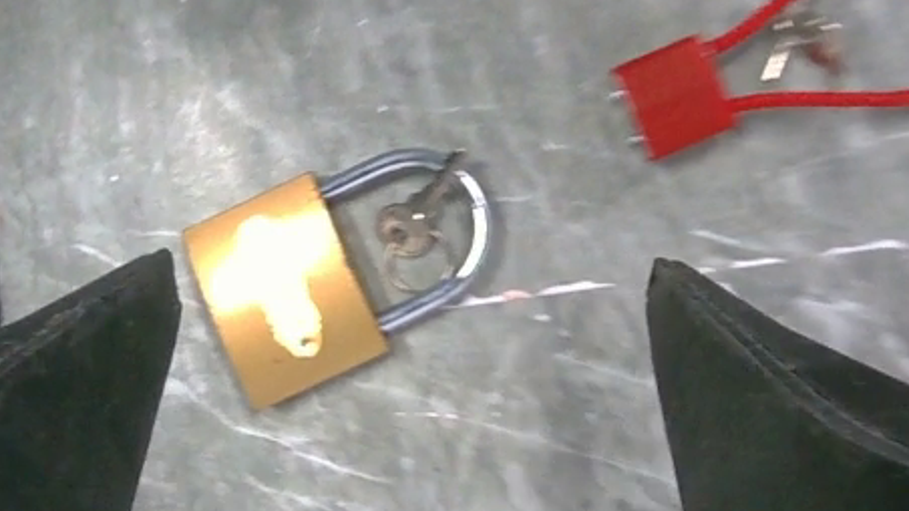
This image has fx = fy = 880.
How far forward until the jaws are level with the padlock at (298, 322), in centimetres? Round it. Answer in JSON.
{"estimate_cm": 7}
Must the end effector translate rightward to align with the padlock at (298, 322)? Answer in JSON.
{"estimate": false}
